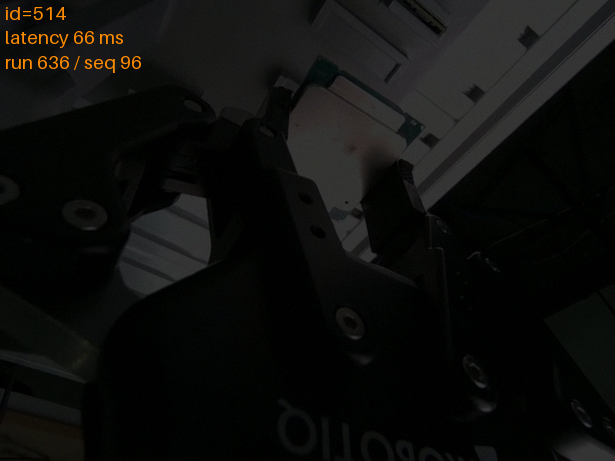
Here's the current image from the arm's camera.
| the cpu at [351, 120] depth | 5.5 in |
